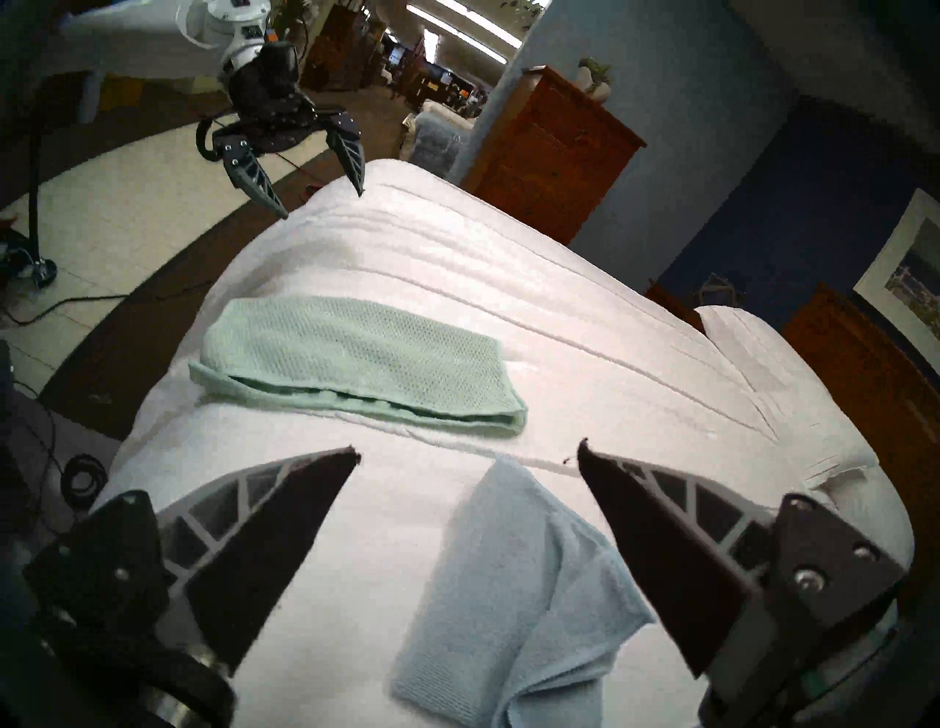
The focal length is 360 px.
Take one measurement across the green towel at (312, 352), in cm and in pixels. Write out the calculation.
True span ≈ 27.1 cm
Edge pixels: (203, 341), (507, 374)
Span in pixels = √((507 - 203)² + (374 - 341)²) = 306 px
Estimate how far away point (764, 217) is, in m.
2.008
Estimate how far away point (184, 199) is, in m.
1.554
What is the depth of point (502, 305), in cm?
50.6
